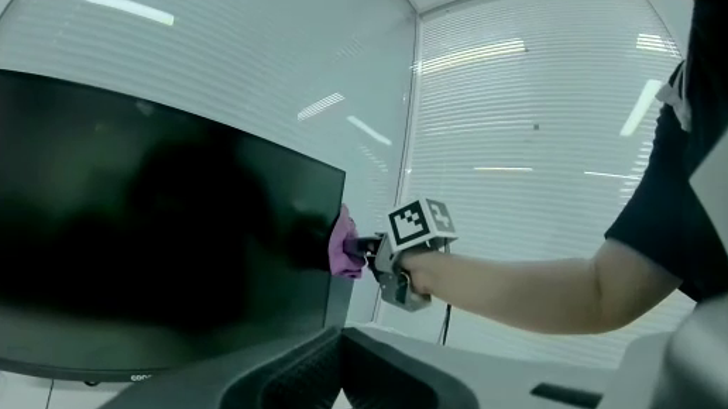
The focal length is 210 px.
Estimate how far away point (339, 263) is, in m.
0.403
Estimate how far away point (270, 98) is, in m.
0.454
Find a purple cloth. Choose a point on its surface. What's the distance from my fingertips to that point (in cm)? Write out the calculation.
Where the fingertips would meet: at (358, 325), depth ≈ 11.0 cm
Purple cloth: at (344, 265), depth ≈ 40.0 cm
Ahead = object depth - fingertip depth = 40.0 - 11.0 = 29.0 cm
Right of the fingertips ≈ -0.7 cm
Down from the fingertips ≈ 1.9 cm
Distance = sqrt(ahead^2 + right^2 + down^2) = sqrt(29.0^2 + (-0.7)^2 + 1.9^2) = 29.1 cm
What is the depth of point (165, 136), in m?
0.205
